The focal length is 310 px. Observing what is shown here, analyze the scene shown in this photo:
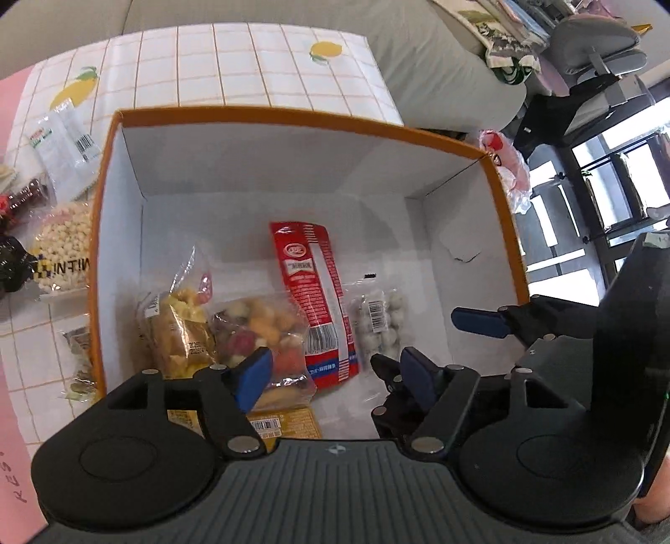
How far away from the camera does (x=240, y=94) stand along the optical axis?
0.945 feet

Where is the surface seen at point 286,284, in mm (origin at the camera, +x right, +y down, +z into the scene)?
(-40, 4, 249)

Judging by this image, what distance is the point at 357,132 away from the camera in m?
0.20

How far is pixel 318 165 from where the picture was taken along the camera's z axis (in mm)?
238

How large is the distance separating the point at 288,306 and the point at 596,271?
2112 millimetres

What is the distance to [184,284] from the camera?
0.17 m

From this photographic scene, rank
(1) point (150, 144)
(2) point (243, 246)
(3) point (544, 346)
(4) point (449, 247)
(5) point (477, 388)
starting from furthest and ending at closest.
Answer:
(4) point (449, 247), (2) point (243, 246), (1) point (150, 144), (3) point (544, 346), (5) point (477, 388)

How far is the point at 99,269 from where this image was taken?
0.377 feet

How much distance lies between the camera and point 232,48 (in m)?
0.30

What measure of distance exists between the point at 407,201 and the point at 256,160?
184 millimetres

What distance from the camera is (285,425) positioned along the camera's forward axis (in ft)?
0.65

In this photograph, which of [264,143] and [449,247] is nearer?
[264,143]

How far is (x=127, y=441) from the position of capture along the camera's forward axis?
5.2 centimetres

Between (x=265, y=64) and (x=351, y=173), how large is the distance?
20.5 centimetres

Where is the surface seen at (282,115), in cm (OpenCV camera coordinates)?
(-3.3, -10.1, 17.1)

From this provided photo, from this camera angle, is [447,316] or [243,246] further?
[447,316]

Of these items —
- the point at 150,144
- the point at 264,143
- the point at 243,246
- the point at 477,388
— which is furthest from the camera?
the point at 243,246

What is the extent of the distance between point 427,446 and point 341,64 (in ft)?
1.48

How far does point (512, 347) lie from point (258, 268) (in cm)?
23.4

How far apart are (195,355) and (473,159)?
0.27 meters

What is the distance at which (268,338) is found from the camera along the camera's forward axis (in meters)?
0.20

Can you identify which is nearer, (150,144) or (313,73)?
(150,144)

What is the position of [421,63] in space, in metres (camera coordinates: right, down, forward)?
(0.180, -0.461, 0.530)
